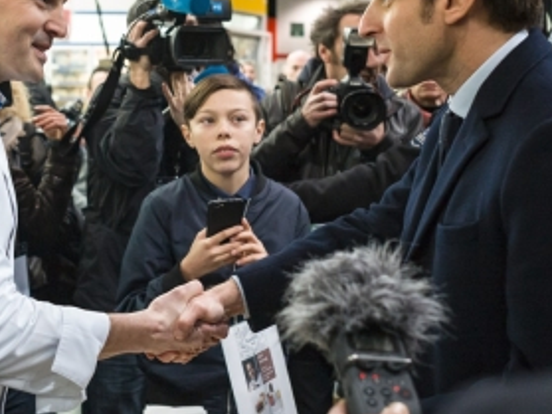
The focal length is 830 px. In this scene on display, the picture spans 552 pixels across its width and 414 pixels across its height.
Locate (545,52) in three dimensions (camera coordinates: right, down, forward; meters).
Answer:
(0.45, -0.26, 1.43)

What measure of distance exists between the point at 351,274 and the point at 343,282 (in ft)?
0.07

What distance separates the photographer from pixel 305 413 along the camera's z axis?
2458 millimetres

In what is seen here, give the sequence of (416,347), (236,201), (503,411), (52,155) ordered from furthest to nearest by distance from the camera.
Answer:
(52,155)
(236,201)
(416,347)
(503,411)

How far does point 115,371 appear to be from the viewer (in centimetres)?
289

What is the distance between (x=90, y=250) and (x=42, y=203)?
397 mm

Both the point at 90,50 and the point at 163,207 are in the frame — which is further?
the point at 90,50

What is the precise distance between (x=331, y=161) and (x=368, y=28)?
47.6 inches

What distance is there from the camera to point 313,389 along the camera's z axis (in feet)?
8.12

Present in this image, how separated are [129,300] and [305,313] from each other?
152cm

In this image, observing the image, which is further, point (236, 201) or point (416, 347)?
point (236, 201)

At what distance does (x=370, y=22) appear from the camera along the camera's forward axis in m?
2.09

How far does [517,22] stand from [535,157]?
449 millimetres

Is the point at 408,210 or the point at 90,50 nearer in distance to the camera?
the point at 408,210

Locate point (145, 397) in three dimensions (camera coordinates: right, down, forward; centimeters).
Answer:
(-44, 63, 277)

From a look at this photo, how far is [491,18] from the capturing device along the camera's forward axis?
5.08 feet

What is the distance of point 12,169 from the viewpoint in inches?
114

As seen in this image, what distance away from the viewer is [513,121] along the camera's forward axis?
1334 millimetres

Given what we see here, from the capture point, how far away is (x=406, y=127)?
3356 mm

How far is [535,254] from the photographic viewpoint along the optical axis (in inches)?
46.5

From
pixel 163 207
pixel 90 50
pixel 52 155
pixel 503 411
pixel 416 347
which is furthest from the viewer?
pixel 90 50

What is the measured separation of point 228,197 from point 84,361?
1.19m

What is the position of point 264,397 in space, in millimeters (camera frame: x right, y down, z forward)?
(-30, 426, 1905)
